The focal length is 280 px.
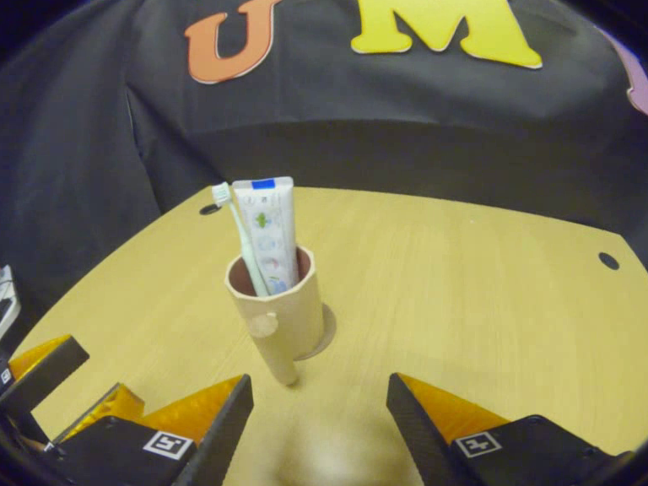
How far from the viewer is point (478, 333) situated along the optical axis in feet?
0.868

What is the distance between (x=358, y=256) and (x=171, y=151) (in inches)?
24.06

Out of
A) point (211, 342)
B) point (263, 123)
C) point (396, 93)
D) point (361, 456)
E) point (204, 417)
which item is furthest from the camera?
point (263, 123)

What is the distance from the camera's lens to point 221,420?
84mm

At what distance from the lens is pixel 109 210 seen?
23.12 inches

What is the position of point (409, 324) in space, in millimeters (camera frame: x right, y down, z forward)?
(102, 108, 294)

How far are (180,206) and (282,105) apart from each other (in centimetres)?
43.2

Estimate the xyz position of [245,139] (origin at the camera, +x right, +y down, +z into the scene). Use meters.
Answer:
(-0.172, -0.262, 0.539)

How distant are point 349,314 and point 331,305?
0.029 metres

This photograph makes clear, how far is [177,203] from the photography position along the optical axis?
75.3 centimetres

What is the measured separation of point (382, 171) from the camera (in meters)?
0.500

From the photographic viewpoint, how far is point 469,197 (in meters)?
0.452

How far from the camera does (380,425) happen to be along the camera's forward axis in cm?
18.9

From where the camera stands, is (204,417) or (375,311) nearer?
(204,417)

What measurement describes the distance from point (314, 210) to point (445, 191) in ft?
0.885

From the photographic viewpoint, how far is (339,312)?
1.050ft

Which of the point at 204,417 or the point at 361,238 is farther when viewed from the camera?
the point at 361,238

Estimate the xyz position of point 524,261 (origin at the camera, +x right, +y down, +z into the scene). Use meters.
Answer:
(0.341, 0.026, 0.365)

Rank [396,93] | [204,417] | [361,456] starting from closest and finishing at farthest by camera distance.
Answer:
[204,417]
[361,456]
[396,93]

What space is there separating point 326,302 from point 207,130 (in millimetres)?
530

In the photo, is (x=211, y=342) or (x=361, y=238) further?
(x=361, y=238)

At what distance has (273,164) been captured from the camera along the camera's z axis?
0.562 meters

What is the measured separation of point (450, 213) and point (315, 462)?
20.72 inches
